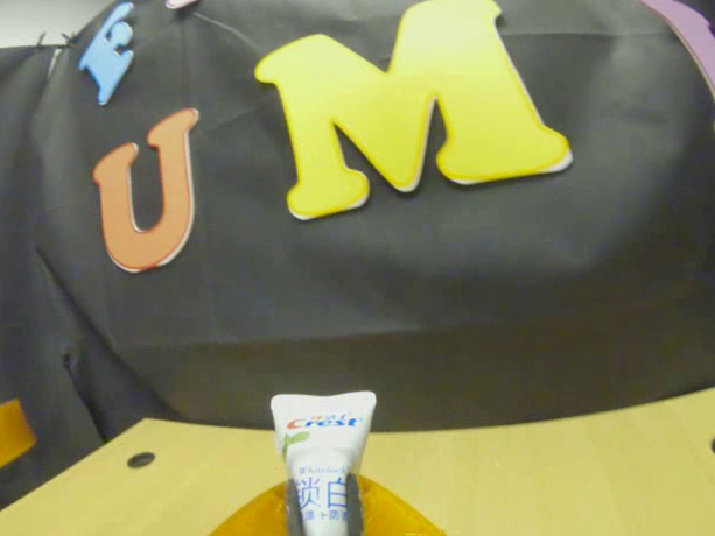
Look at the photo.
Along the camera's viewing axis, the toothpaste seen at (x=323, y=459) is 12.8 centimeters out.
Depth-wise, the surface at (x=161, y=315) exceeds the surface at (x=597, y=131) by 23.7 centimeters.
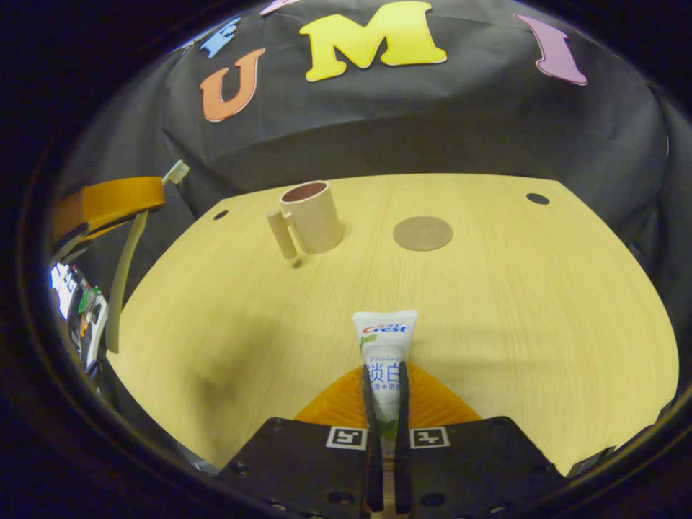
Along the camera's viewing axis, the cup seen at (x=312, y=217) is 31.9 centimeters out.
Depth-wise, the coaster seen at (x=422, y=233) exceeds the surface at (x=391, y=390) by 23.7 centimeters.
